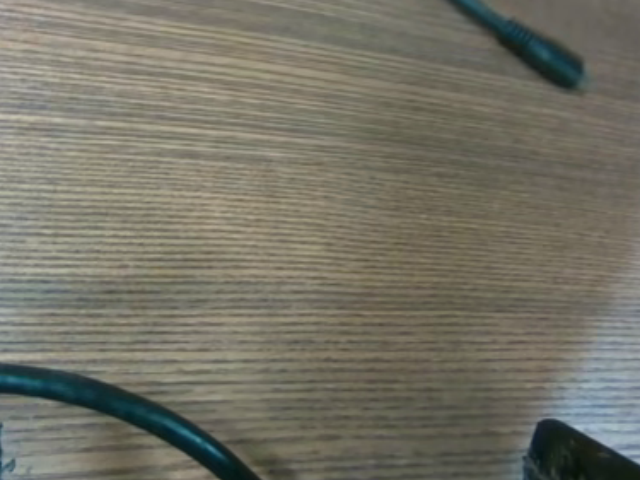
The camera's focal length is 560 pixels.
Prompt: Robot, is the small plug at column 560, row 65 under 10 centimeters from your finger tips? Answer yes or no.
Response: No

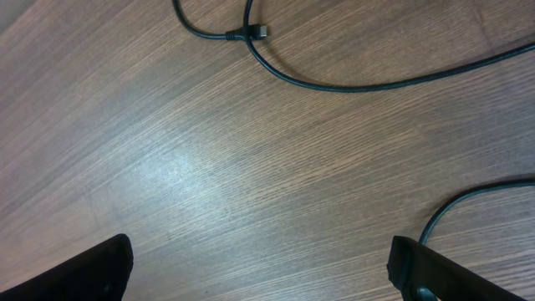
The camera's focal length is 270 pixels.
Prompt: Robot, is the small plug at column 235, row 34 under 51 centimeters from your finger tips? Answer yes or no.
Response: Yes

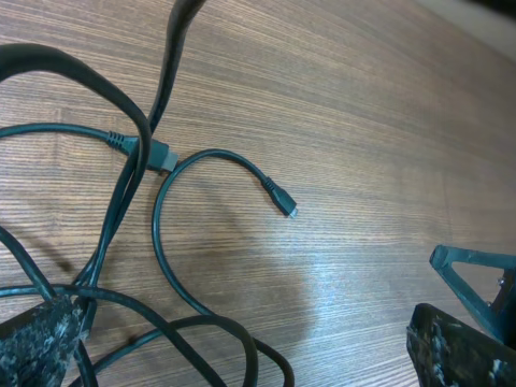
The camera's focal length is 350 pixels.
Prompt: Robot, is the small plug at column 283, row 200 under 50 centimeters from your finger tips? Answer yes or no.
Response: Yes

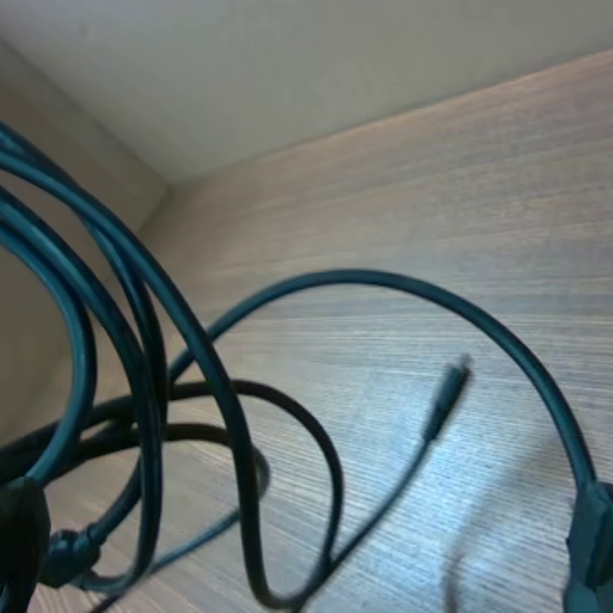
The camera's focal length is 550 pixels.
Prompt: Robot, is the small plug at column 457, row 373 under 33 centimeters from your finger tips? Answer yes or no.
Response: Yes

